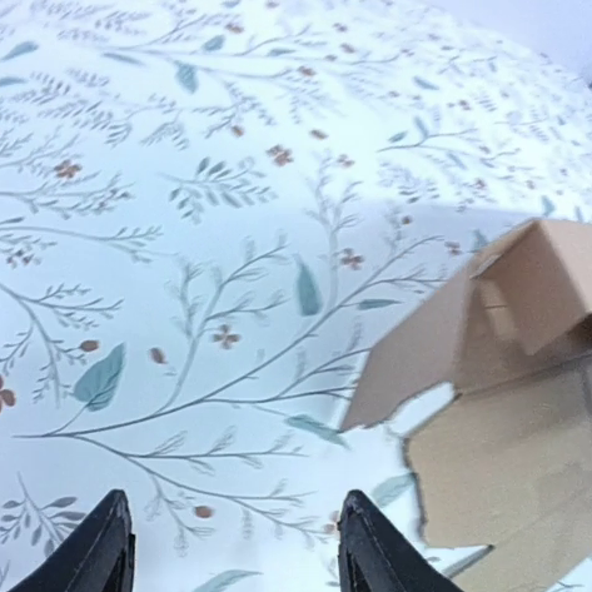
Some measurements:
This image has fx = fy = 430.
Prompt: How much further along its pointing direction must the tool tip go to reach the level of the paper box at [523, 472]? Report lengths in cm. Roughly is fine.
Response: Approximately 8 centimetres.

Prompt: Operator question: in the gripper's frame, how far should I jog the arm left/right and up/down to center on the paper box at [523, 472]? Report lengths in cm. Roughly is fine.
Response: Right 17 centimetres, then down 9 centimetres.

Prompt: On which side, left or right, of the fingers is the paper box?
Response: Right!

